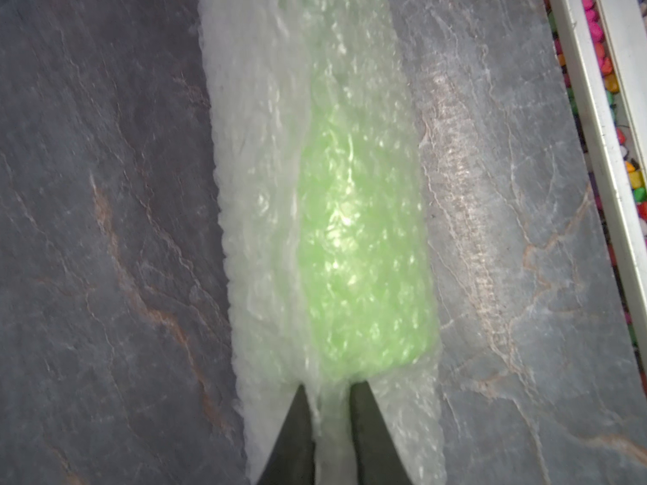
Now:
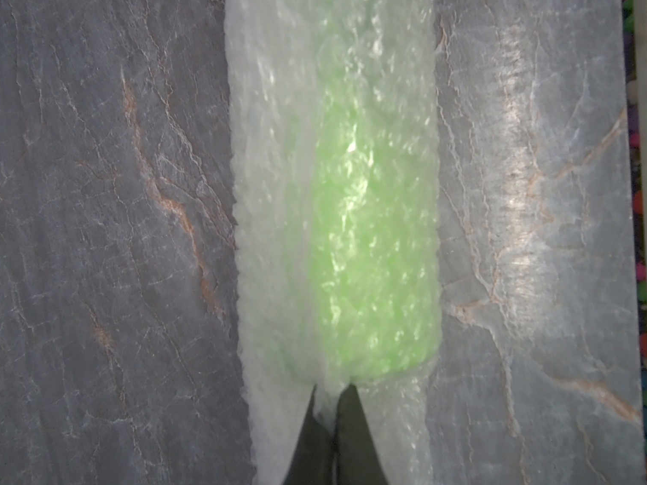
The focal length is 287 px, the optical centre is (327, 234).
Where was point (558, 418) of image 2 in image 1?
[591, 478]
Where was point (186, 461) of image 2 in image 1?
out of view
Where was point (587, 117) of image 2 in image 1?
[561, 192]
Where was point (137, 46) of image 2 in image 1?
[109, 150]
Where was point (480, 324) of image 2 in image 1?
[503, 396]
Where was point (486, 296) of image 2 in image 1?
[504, 367]
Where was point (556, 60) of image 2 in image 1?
[527, 145]
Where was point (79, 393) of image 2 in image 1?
out of view
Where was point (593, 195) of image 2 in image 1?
[579, 260]
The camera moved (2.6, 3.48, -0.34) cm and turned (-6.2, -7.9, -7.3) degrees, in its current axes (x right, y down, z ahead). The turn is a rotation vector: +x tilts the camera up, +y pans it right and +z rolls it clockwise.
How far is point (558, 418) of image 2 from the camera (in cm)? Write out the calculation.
In image 1: (591, 478)
Lens distortion: small, but non-square pixels can throw off triangulation
Depth ≈ 15.3 cm
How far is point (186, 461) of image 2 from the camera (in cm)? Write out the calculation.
In image 1: out of view, so can't triangulate
Depth ≈ 20.7 cm
